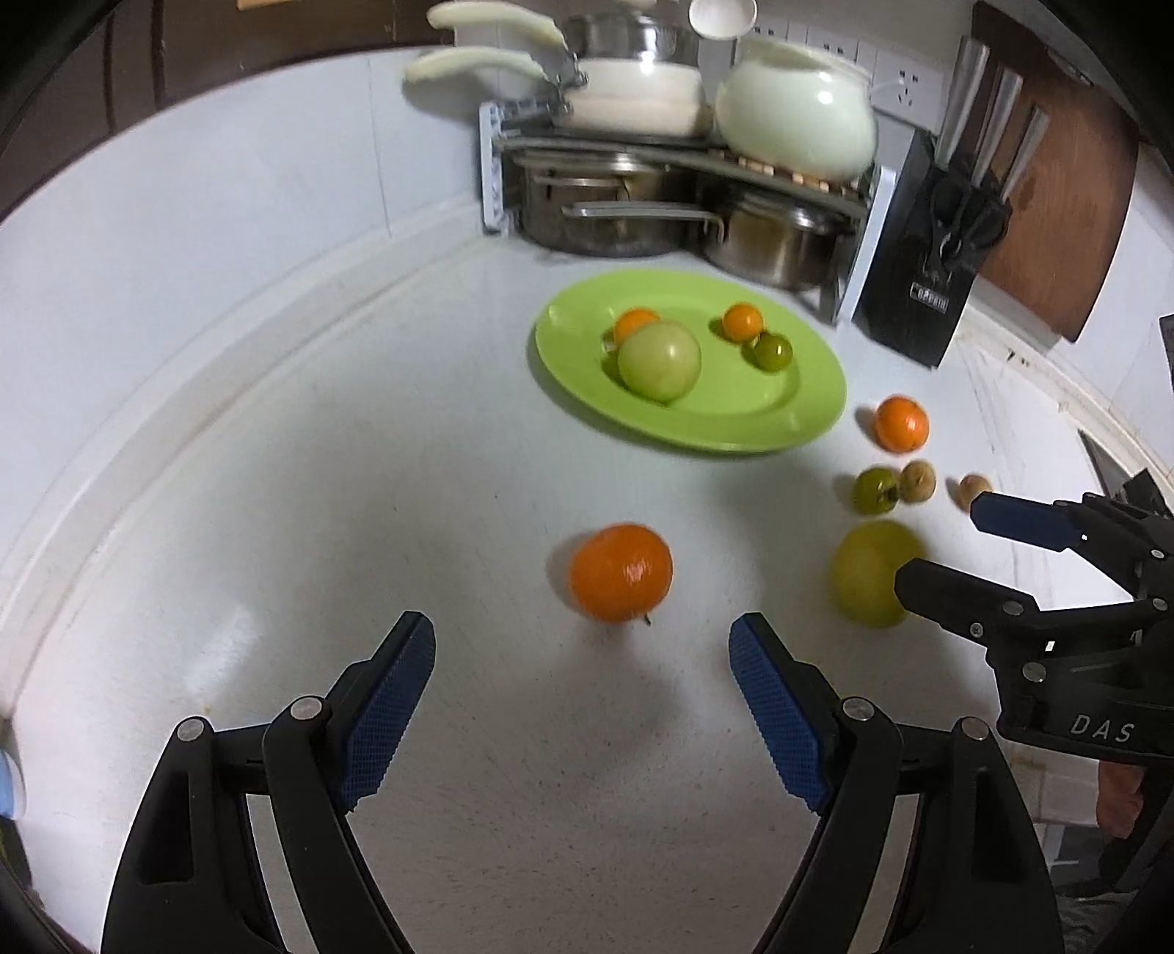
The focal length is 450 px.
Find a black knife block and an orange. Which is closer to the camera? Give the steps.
Black knife block: at (915, 296), depth ≈ 30.4 cm
Orange: at (621, 574), depth ≈ 16.3 cm
Comparison: 16.3 < 30.4
Closer: orange
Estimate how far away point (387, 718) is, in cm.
7.8
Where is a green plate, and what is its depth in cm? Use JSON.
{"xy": [739, 409], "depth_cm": 26.8}
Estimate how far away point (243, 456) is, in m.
0.239
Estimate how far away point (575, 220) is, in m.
0.385
